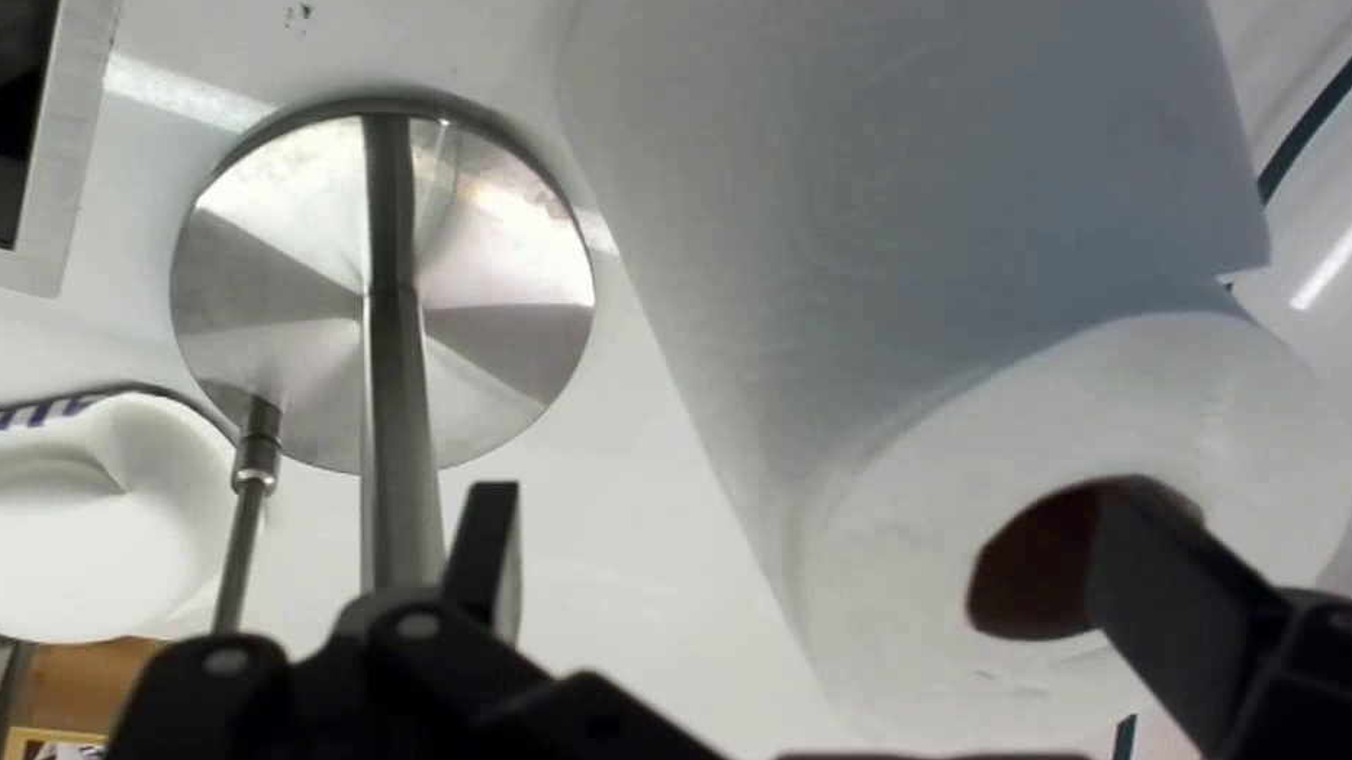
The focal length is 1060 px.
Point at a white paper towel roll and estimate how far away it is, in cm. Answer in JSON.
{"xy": [903, 124], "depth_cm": 20.2}
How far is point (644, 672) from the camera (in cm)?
61.0
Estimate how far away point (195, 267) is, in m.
0.408
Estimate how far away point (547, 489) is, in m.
0.518
